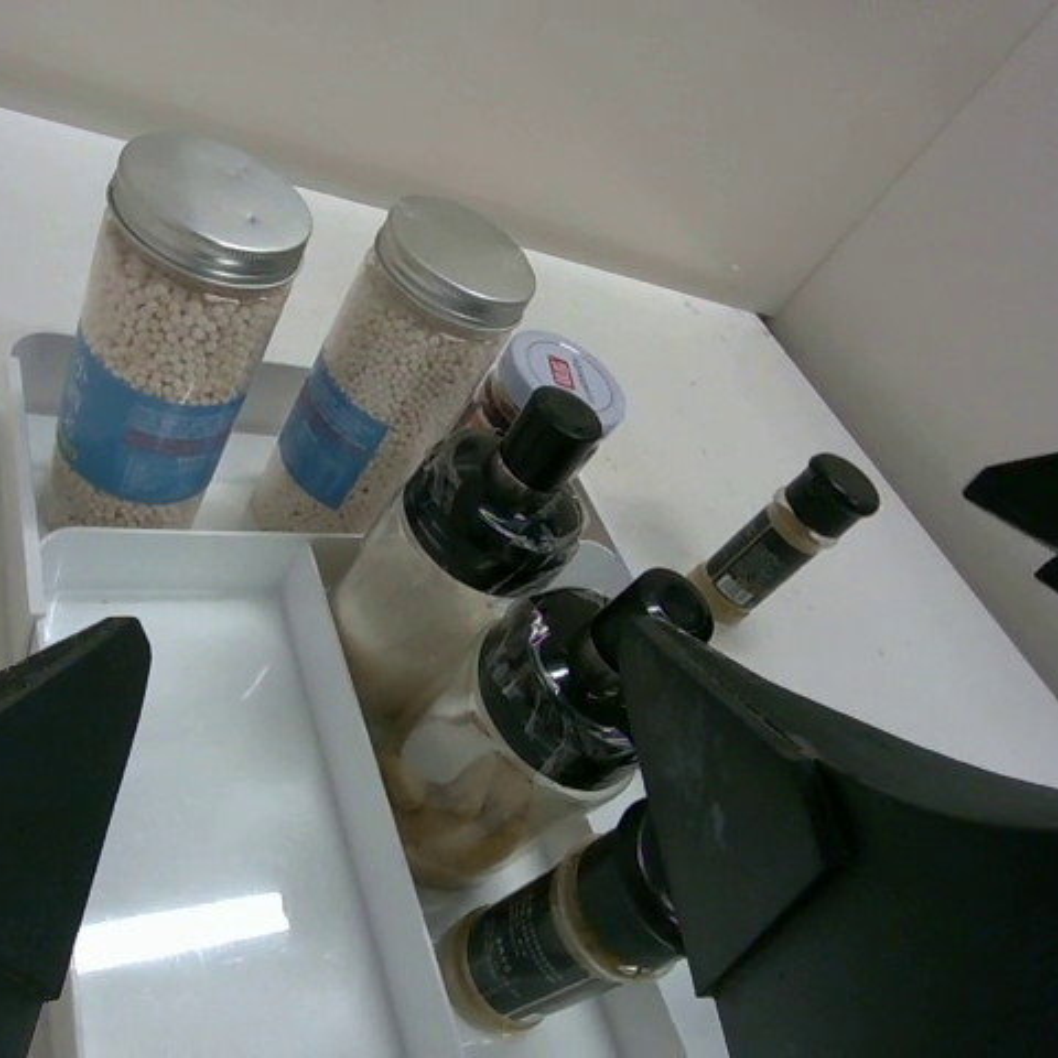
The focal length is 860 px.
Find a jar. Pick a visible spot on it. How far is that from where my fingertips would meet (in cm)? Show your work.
Where the fingertips would meet: pixel (379, 637), depth: about 14.9 cm
Jar: pixel (206, 232), depth: about 23.4 cm
Ahead = object depth - fingertip depth = 23.4 - 14.9 = 8.5 cm
Right of the fingertips: about -5.0 cm
Down from the fingertips: about -10.1 cm
Distance = sqrt(ahead^2 + right^2 + down^2) = sqrt(8.5^2 + (-5.0)^2 + (-10.1)^2) = 14.1 cm
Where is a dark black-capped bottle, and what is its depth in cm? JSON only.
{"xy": [483, 523], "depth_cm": 26.6}
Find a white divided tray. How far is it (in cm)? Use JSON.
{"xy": [258, 924], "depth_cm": 27.2}
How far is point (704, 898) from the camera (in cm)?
10.8
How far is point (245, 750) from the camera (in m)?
0.307
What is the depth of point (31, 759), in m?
0.106
